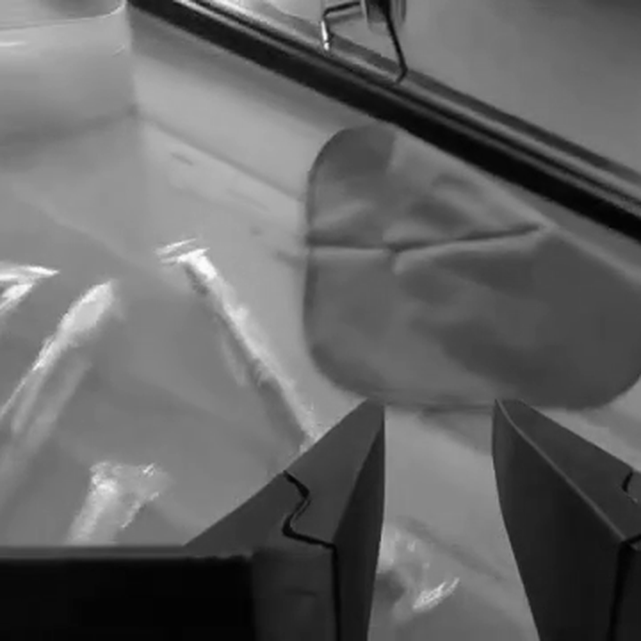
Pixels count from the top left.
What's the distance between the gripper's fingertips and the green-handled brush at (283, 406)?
166 mm
